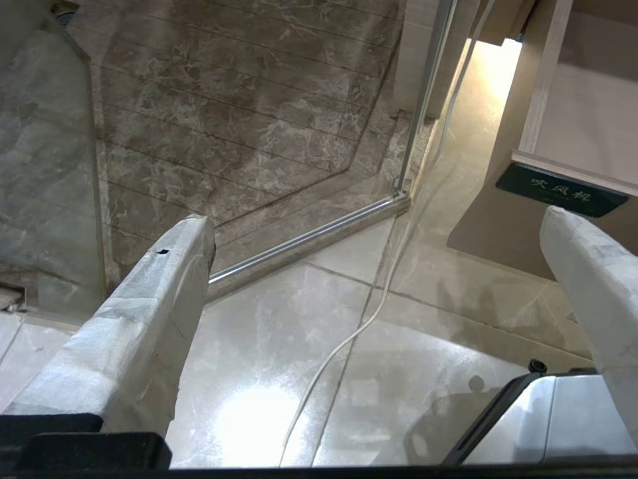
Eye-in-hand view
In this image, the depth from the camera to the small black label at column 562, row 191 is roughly 33.7cm.
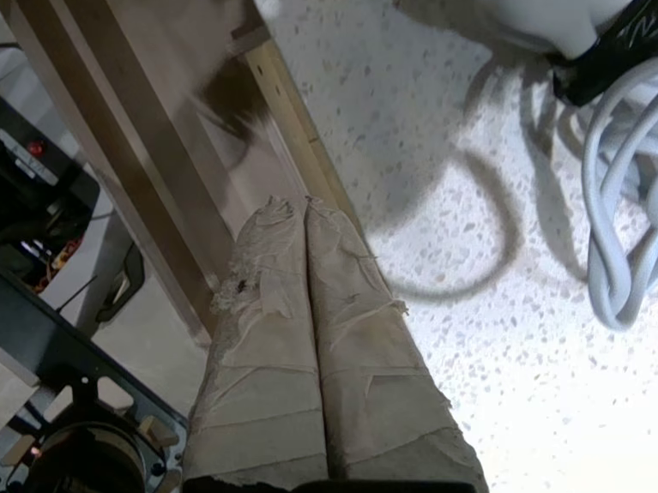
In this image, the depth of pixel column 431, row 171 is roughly 25.3cm.
